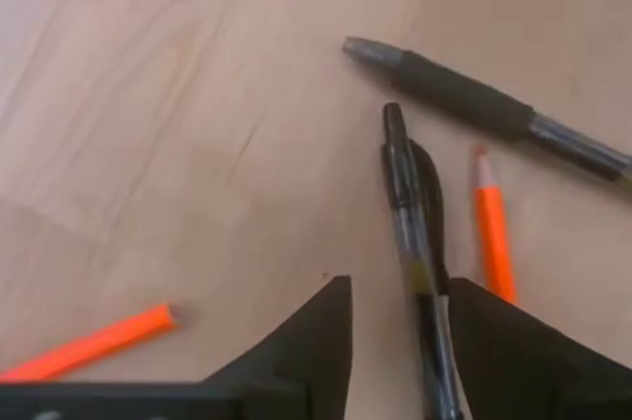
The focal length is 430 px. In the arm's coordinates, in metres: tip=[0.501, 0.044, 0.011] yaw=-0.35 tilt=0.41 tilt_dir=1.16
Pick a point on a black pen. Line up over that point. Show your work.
Black pen: pixel (411, 236)
Where the gripper would land: (389, 301)
Error right in the image: about 0.005 m
Error up in the image: about 0.018 m
Image right, in the arm's axes = (cos(yaw), sin(yaw)) = (cos(-0.35), sin(-0.35)) = (0.939, -0.343)
Image up, in the arm's axes = (-sin(yaw), cos(yaw)) = (0.343, 0.939)
Move = error right * image right + error up * image up = 0.005 * (0.939, -0.343) + 0.018 * (0.343, 0.939) = (0.011, 0.015) m
Goal = tip + move = (0.501, 0.044) + (0.011, 0.015) = (0.512, 0.059) m
Distance to move = sqrt(0.011^2 + 0.015^2) = 0.019 m
Lined up already (within 0.02 m)? 0.019 < 0.02, so yes
